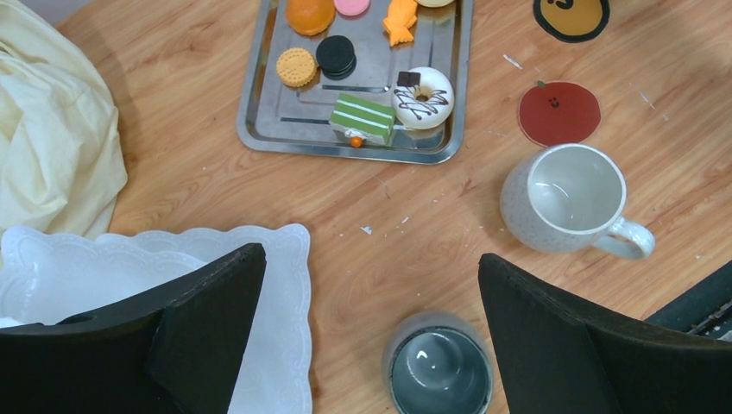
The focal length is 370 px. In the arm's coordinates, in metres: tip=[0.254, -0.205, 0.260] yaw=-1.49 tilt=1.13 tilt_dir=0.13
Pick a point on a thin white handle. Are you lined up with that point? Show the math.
Thin white handle: at (634, 249)
Going straight down, the gripper lands at: (400, 288)
Error right in the picture ~ 0.200 m
Error up in the picture ~ 0.030 m
Picture right, in the arm's axes = (cos(yaw), sin(yaw)) = (cos(-1.49), sin(-1.49)) = (0.081, -0.997)
Picture up, in the arm's axes = (-sin(yaw), cos(yaw)) = (0.997, 0.081)
Move = error right * picture right + error up * picture up = 0.200 * (0.081, -0.997) + 0.030 * (0.997, 0.081) = (0.046, -0.197) m
Target = tip + move = (0.254, -0.205) + (0.046, -0.197) = (0.300, -0.402) m
Distance to move = sqrt(0.046**2 + (-0.197)**2) = 0.202 m
Lined up (within 0.02 m)? 0.202 >= 0.02, so no
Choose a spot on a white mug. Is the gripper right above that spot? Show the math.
White mug: at (565, 190)
Going straight down, the gripper lands at: (400, 288)
Error right in the picture ~ 0.167 m
Error up in the picture ~ 0.097 m
Picture right, in the arm's axes = (cos(yaw), sin(yaw)) = (cos(-1.49), sin(-1.49)) = (0.081, -0.997)
Picture up, in the arm's axes = (-sin(yaw), cos(yaw)) = (0.997, 0.081)
Move = error right * picture right + error up * picture up = 0.167 * (0.081, -0.997) + 0.097 * (0.997, 0.081) = (0.110, -0.159) m
Target = tip + move = (0.254, -0.205) + (0.110, -0.159) = (0.364, -0.364) m
Distance to move = sqrt(0.110**2 + (-0.159)**2) = 0.193 m
Lined up (within 0.02 m)? 0.193 >= 0.02, so no
